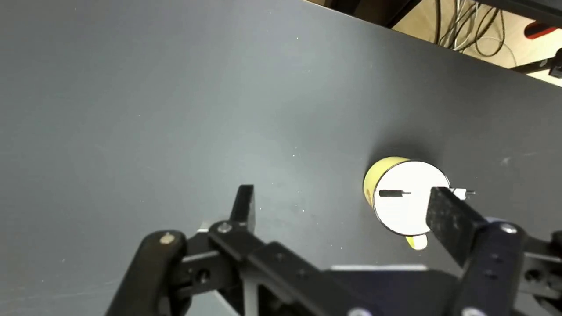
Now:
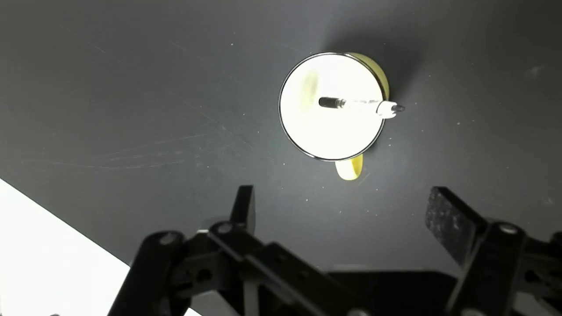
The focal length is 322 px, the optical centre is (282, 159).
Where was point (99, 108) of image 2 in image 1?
[138, 225]
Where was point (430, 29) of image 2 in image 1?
[442, 138]
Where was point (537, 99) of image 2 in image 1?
[512, 176]
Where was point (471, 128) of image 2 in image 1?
[478, 200]
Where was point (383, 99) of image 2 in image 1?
[451, 187]
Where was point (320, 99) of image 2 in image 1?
[382, 191]
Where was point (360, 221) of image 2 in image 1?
hidden
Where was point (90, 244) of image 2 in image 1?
out of view
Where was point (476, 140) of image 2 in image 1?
[482, 207]
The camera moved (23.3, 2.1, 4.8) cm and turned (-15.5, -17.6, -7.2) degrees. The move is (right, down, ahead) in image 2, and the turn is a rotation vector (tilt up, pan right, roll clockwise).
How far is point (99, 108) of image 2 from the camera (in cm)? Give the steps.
In image 1: (138, 225)
Lens distortion: small
Corrected for the turn = (138, 225) rotated by (15.5, 17.6, 7.2) degrees = (245, 124)
Shift in x = 245 - 99 = 146 px
Pixels from centre = 245 - 282 = -37 px
Depth = (focal length * move right - pixels from centre * move ahead) / shift = (322 * 23.3 - (-37) * 4.8) / 146 = (7502.6 - (-177.6)) / 146 = 7680.2 / 146 = 52.6 cm
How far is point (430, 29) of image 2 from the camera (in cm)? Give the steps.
In image 1: (442, 138)
Lens distortion: small
Corrected for the turn = (442, 138) rotated by (15.5, 17.6, 7.2) degrees = (617, 64)
Shift in x = 617 - 430 = 187 px
Pixels from centre = 617 - 282 = 335 px
Depth = (focal length * move right - pixels from centre * move ahead) / shift = (322 * 23.3 - 335 * 4.8) / 187 = (7502.6 - 1608) / 187 = 5894.6 / 187 = 31.5 cm
